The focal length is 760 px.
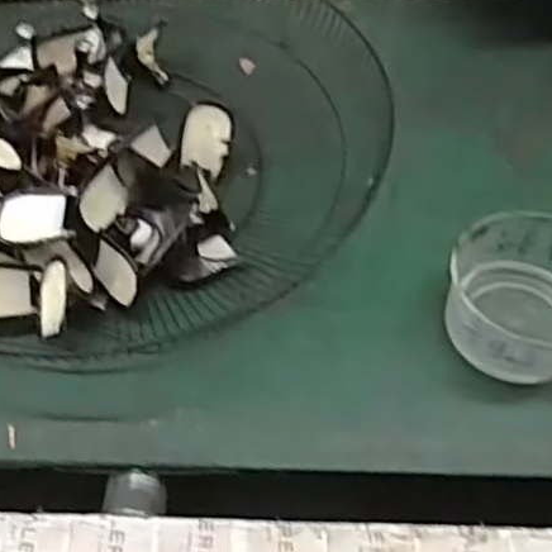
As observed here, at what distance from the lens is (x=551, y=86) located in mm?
798

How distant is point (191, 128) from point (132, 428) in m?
0.271

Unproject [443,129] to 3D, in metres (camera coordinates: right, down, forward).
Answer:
(0.151, -0.132, 0.741)

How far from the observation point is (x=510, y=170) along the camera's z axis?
715 millimetres

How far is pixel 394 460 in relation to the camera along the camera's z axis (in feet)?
1.776

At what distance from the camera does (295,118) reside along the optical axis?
74.1 centimetres

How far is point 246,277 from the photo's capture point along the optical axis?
1.977 feet

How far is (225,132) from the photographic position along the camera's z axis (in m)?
0.675

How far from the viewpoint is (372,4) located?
86.7 centimetres

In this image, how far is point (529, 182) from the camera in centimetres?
70.6

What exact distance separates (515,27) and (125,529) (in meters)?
0.663

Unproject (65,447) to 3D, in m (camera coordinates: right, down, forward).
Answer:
(-0.150, 0.122, 0.524)

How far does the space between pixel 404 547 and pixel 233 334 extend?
0.203m

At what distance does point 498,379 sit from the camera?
0.580m

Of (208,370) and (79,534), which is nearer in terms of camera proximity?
(79,534)

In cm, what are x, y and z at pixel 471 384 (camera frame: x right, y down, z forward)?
(14.3, 8.1, 57.9)

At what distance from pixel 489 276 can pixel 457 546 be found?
0.221 meters

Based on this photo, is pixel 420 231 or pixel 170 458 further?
pixel 420 231

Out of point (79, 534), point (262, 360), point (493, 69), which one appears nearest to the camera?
point (79, 534)

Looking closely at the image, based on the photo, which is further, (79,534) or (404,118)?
(404,118)

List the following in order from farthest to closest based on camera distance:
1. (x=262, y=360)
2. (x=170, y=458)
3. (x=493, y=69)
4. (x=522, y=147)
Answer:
(x=493, y=69)
(x=522, y=147)
(x=262, y=360)
(x=170, y=458)

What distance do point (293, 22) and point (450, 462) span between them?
495 mm

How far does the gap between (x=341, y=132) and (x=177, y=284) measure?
0.691 feet
